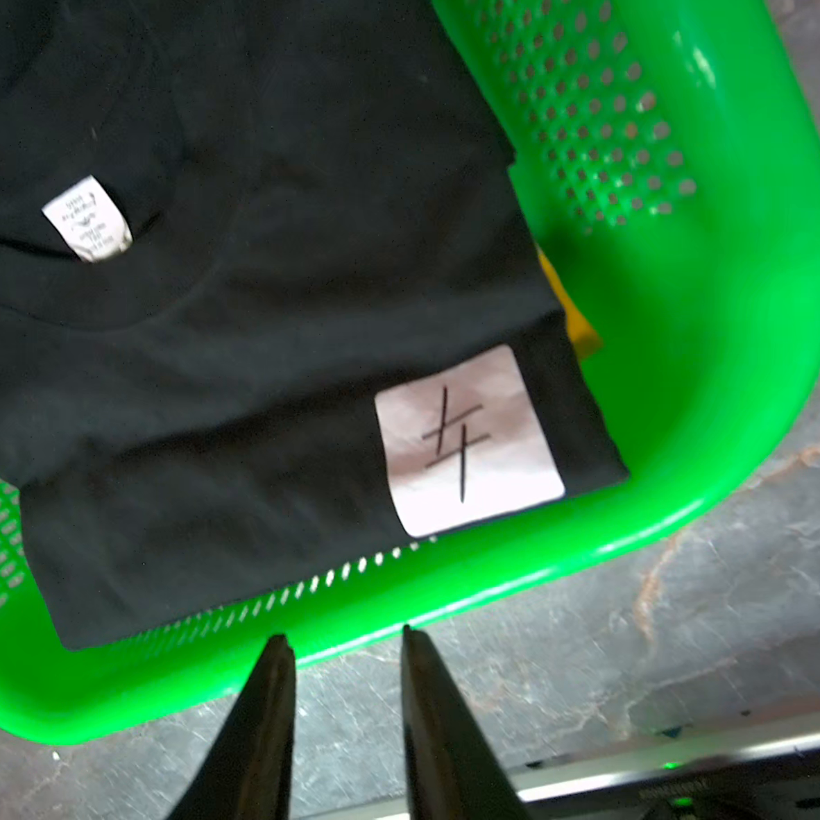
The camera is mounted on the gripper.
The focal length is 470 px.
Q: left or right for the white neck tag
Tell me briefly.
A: Left.
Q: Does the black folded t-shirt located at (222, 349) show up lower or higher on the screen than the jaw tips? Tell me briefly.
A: The black folded t-shirt located at (222, 349) is higher in the picture.
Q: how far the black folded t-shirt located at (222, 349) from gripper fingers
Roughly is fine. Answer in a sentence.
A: The fingertips are 5 inches from the black folded t-shirt.
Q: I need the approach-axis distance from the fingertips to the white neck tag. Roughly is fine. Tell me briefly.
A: Roughly 6 inches.
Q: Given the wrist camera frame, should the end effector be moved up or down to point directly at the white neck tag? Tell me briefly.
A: Up, in the image.
